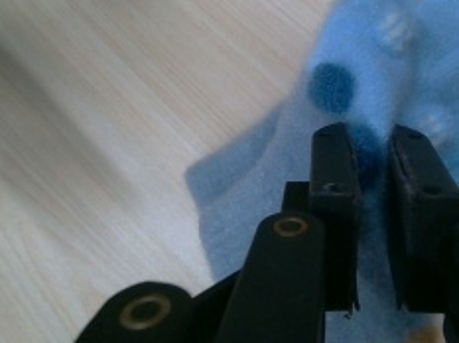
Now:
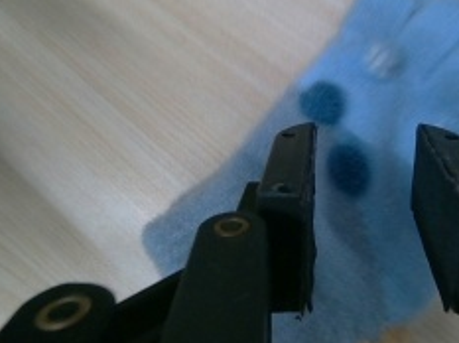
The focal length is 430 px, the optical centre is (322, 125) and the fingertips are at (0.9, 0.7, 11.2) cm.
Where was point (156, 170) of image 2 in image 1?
[178, 140]
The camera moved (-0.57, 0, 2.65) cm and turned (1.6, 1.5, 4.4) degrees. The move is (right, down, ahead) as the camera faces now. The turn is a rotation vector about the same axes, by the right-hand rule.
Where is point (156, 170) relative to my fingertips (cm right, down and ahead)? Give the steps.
In image 1: (178, 140)
Lens distortion: small
Without the rotation = (178, 140) rotated by (-1.6, -1.5, -4.4) degrees = (167, 164)
Parallax in x = 167 - 156 = 11 px
Pixels from centre = 167 - 322 = -155 px
Depth = (focal length · move right - pixels from centre · move ahead) / parallax = (430 · (-0.57) - (-155) · 2.65) / 11 = (-245.1 - (-410.75)) / 11 = 165.65 / 11 = 15.1 cm
Right of the camera = (x - centre x) · depth / focal length = (156 - 322) · 15.1 / 430 = -5.8 cm
Down from the camera = (y - centre y) · depth / focal length = (170 - 125) · 15.1 / 430 = 1.6 cm
Offset = (right, down, depth) - fingertips = (-5.8, 1.6, 15.1) - (0.9, 0.7, 11.2) = (-6.7, 0.9, 3.9) cm
Between the fingers? no
